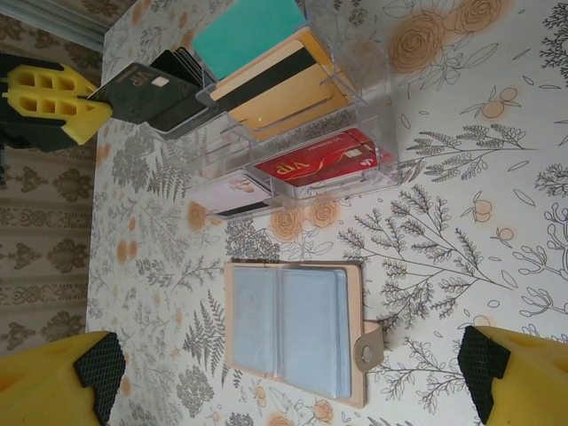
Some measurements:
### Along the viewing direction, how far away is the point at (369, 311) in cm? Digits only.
25.5

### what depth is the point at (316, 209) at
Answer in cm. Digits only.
29.6

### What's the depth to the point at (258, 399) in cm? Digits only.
32.5

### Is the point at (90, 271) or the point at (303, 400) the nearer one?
point at (303, 400)

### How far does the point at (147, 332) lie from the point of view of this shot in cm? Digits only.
47.8

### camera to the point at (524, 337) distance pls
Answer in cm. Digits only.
8.1

